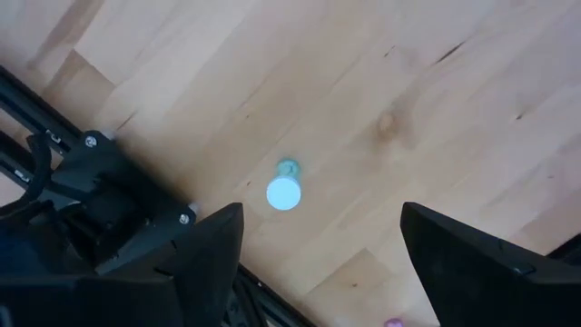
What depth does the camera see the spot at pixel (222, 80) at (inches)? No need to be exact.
10
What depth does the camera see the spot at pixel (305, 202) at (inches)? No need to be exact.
12
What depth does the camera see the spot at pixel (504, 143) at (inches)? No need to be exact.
11
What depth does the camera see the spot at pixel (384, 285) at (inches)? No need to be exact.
13
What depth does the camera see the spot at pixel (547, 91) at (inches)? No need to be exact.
10
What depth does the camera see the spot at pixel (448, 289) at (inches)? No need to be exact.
3
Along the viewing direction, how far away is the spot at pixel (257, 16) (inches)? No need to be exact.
10
